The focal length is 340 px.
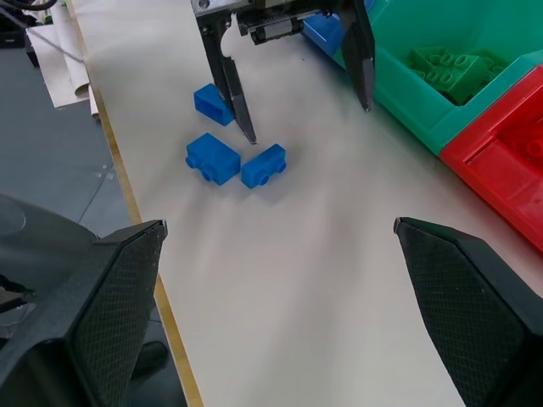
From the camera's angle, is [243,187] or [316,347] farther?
[243,187]

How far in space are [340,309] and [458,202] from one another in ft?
0.367

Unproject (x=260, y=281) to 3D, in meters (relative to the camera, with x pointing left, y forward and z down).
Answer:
(0.003, 0.189, 0.044)

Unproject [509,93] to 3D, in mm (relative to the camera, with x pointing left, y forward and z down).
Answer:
(-143, 195, -64)

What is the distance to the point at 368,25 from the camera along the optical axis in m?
0.203

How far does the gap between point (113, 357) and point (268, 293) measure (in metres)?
0.124

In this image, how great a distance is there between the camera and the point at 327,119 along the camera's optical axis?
0.884 ft

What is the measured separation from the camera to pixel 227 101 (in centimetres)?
21.1

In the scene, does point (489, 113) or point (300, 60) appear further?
point (300, 60)

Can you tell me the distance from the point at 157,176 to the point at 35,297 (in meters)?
0.211

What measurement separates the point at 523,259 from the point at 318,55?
0.240m

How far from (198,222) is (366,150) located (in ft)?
0.436

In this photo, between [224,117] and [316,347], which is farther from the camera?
[224,117]

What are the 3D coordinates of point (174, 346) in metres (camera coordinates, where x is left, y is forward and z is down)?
(0.047, 0.169, 0.073)

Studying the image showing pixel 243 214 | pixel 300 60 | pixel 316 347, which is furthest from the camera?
pixel 300 60

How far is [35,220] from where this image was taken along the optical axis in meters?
0.345

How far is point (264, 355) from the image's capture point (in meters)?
0.165

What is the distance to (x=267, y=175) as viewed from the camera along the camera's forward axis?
0.225 meters

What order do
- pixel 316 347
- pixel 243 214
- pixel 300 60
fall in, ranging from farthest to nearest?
pixel 300 60
pixel 243 214
pixel 316 347

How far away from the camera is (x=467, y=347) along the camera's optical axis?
0.226 feet

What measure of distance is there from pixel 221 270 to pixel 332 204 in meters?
0.083

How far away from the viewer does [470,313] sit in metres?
0.068

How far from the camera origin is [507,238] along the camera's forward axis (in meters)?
0.203
